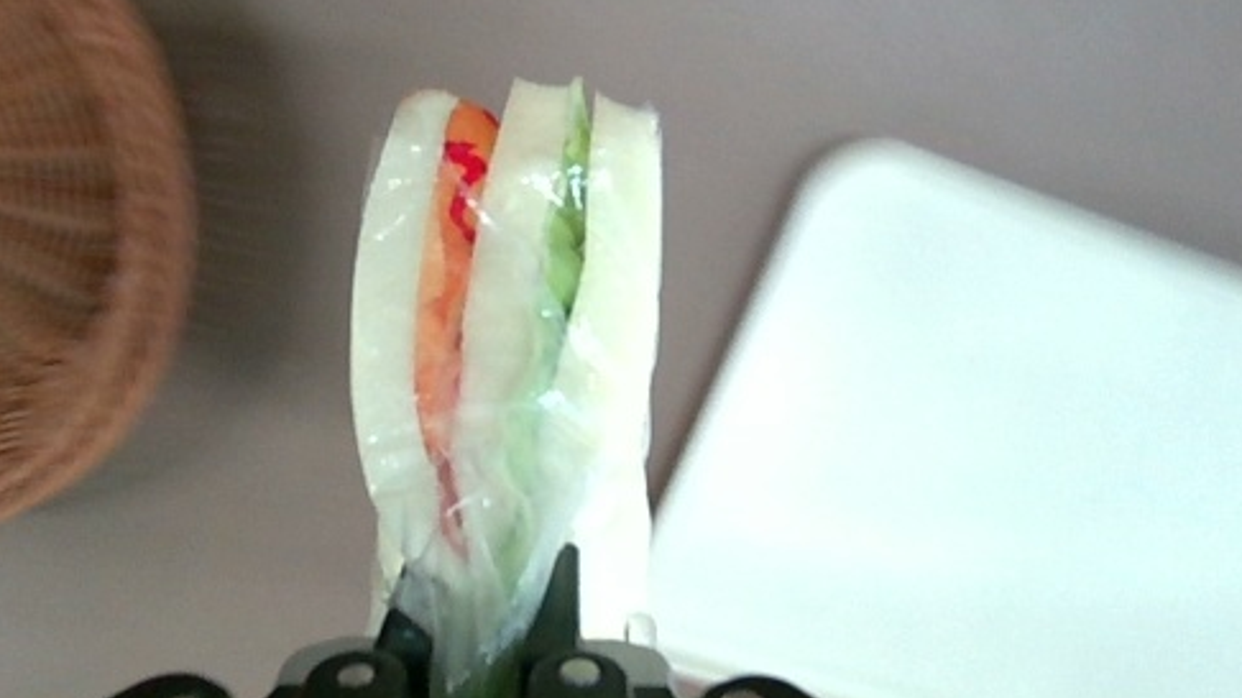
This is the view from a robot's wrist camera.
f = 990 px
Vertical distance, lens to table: 39.5 cm
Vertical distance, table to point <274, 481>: 0.0 cm
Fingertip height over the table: 25.7 cm
